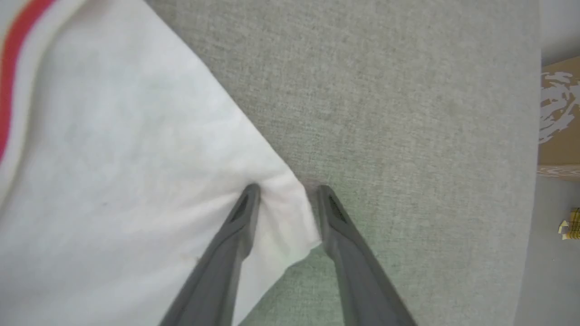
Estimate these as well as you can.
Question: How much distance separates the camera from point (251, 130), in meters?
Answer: 0.090

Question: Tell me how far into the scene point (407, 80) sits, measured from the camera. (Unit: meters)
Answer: 0.113

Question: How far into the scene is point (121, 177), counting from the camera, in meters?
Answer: 0.079

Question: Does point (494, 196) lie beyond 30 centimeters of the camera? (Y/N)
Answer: N

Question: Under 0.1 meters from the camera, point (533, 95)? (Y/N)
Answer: N

